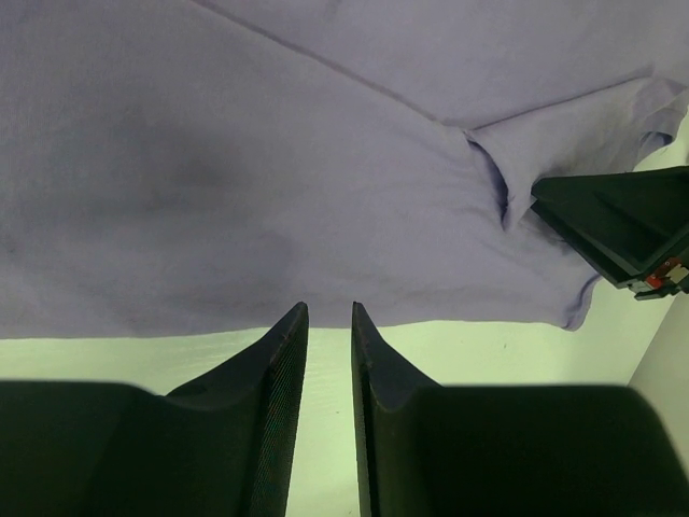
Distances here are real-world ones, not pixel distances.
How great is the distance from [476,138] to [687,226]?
4.76 inches

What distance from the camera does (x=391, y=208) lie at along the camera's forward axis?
0.23m

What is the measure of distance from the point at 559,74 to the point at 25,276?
0.29 metres

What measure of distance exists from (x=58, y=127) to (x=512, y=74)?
0.22 m

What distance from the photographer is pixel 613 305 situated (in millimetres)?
480

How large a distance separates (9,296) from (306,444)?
0.19 meters

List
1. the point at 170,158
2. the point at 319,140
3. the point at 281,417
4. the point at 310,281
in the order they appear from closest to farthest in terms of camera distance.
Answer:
1. the point at 281,417
2. the point at 170,158
3. the point at 319,140
4. the point at 310,281

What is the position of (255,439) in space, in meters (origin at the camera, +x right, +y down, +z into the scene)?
(-0.015, 0.030, 0.072)

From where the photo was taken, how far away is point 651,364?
2.169 feet

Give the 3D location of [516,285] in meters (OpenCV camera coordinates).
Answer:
(0.133, 0.018, 0.327)

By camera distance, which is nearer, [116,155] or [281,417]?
[281,417]

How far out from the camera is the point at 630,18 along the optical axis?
0.28 meters

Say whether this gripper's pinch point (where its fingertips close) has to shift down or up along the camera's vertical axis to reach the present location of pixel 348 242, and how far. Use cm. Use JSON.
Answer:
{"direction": "up", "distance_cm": 2.7}

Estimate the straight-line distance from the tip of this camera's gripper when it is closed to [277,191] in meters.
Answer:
0.06

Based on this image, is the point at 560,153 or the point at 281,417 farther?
the point at 560,153

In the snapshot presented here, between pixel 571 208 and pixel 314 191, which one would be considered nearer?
pixel 314 191

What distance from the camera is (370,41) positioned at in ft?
0.59

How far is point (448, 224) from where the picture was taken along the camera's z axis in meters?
0.26

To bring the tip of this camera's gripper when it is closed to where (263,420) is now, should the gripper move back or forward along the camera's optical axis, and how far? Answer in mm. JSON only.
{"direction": "back", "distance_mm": 72}

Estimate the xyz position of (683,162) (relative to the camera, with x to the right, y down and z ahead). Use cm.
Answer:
(34.6, -10.3, 42.7)

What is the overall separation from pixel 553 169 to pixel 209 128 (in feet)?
0.77

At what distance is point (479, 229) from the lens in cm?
27.3

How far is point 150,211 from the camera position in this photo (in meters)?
0.16

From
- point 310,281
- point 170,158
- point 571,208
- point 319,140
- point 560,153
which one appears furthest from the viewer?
point 560,153

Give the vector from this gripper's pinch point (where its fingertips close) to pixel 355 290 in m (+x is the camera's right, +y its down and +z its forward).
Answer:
(0.012, -0.001, 0.087)

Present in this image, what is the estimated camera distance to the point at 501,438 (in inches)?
1.24

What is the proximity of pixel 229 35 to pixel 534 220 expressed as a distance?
0.24 m
